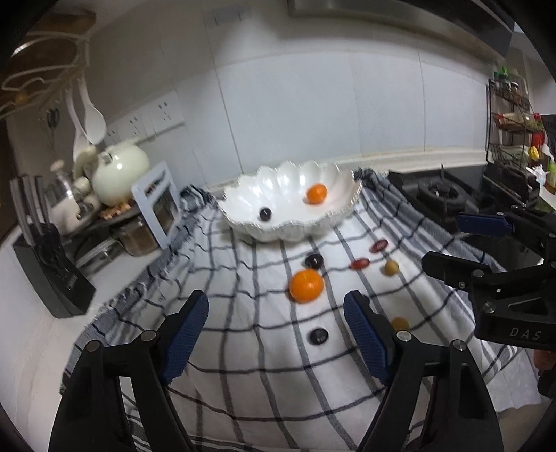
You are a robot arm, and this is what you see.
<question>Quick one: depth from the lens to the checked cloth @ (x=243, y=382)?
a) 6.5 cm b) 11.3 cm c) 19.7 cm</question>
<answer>c</answer>
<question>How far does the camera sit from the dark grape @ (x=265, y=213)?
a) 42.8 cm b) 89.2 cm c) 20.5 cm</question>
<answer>a</answer>
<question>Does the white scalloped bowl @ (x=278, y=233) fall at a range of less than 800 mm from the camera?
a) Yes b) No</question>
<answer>a</answer>
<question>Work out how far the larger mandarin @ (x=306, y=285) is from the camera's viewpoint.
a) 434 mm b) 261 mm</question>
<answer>b</answer>
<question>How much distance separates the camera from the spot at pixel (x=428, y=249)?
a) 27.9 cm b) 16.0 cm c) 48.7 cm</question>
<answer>a</answer>
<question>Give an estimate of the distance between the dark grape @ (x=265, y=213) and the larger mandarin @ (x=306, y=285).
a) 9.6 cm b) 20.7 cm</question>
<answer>b</answer>
